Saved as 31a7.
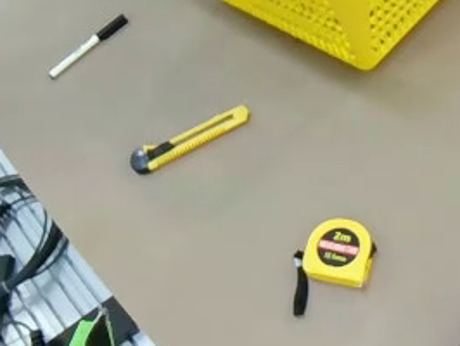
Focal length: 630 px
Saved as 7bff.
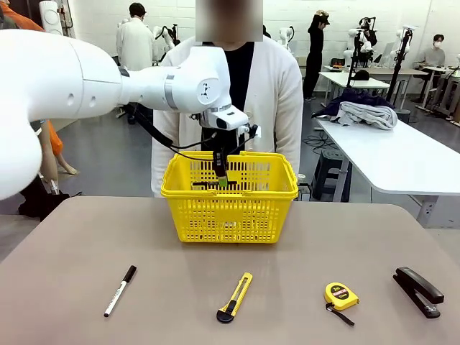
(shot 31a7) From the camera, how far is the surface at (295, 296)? Along the camera's viewing axis, the surface at (295, 296) is 56.1 centimeters out.
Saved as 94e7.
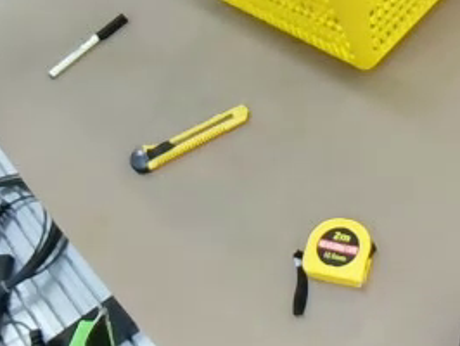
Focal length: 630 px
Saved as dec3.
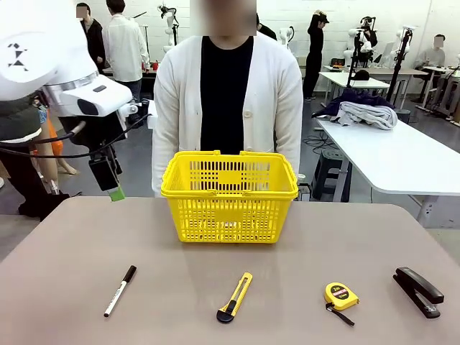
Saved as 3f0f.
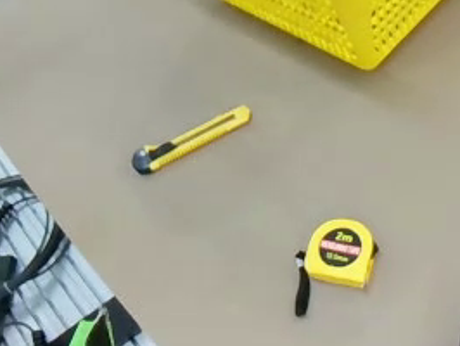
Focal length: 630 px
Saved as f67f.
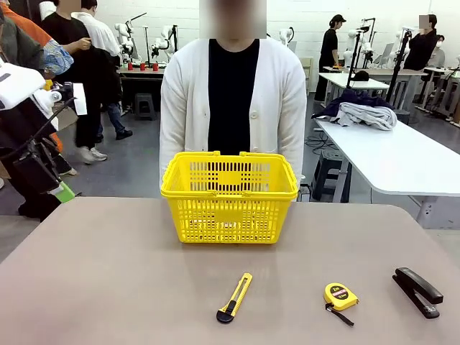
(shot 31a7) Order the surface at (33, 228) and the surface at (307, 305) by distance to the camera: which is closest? Comparing the surface at (33, 228) with the surface at (307, 305), the nearer to the camera is the surface at (307, 305).
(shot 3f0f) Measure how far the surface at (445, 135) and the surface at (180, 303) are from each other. Between the surface at (445, 135) and the surface at (180, 303), the distance is 30.7 centimeters.
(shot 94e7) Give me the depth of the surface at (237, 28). Looking through the camera, the surface at (237, 28) is about 78.3 centimeters away.
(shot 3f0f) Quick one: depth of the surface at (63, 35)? The surface at (63, 35) is at a depth of 92.2 centimeters.
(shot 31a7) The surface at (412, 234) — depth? Measured from the camera, the surface at (412, 234) is 55.1 centimeters away.
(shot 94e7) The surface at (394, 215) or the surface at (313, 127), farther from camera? Depth comparison of the surface at (394, 215) and the surface at (313, 127): the farther is the surface at (313, 127).
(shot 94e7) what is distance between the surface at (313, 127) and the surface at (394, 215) Straight-line distance, the surface at (313, 127) to the surface at (394, 215): 14.0 centimeters.
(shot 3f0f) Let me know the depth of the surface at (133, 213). The range from the camera to the surface at (133, 213) is 67.9 centimeters.
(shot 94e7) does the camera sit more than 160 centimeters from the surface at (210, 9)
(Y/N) N
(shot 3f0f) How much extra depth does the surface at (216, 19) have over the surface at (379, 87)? The surface at (216, 19) is farther from the camera than the surface at (379, 87) by 15.5 centimeters.
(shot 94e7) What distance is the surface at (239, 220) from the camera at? Looking through the camera, the surface at (239, 220) is about 62.6 centimeters away.
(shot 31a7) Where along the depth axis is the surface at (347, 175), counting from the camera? The range from the camera to the surface at (347, 175) is 61.0 centimeters.
